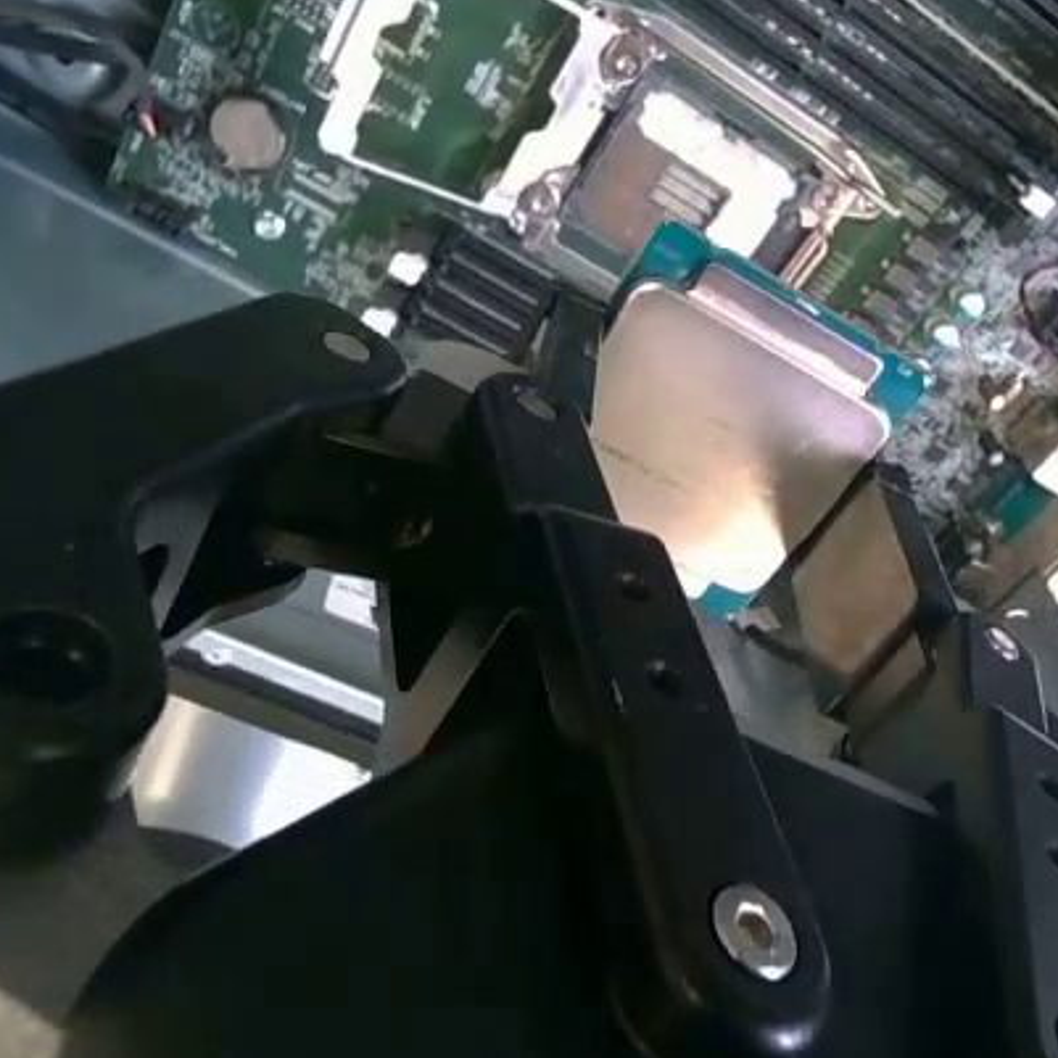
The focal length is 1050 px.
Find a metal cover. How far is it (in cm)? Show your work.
Position in the image: (729, 444)
Endpoints: (603, 349), (815, 527)
Span in the image = √((815 − 603)² + (527 − 349)²) = 277 px
Real span ≈ 4.0 cm
Depth = focal length × real span / span in the image = 1050 × 4.0 / 277 = 15.2 cm
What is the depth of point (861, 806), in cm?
8.7
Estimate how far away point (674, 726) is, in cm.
7.4
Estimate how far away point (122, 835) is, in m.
0.06
